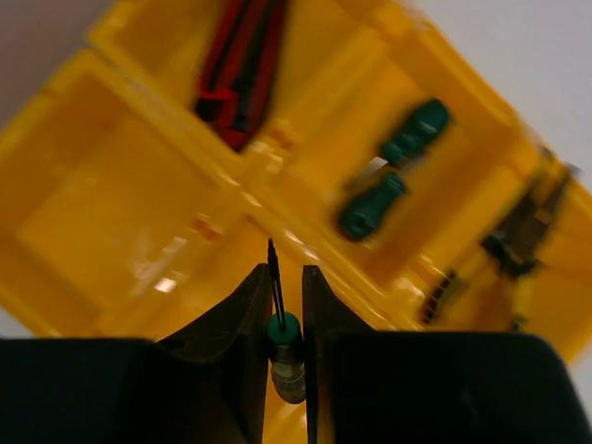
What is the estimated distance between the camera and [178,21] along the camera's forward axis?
0.256m

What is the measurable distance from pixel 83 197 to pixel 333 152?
0.196m

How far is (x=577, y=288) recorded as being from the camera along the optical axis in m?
0.273

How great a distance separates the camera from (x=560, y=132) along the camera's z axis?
0.318 meters

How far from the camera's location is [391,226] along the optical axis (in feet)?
0.993

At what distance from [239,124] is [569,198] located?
250 millimetres

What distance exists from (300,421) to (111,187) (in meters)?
0.237

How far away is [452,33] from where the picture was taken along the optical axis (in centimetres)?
31.0

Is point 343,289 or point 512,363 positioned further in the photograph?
point 343,289

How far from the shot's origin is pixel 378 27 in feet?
0.742

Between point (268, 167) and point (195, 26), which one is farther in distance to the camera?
point (195, 26)

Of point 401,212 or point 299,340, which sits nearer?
point 299,340

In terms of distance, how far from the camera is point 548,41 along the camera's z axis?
315 mm

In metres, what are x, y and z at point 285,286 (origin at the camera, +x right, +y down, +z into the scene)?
(-0.008, 0.051, 0.301)

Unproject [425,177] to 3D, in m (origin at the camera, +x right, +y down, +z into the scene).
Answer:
(0.104, -0.036, 0.305)

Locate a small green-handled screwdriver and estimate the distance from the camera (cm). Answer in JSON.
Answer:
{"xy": [283, 331], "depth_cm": 11.3}

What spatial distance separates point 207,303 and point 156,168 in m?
0.112

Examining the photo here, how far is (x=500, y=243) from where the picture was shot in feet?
0.895
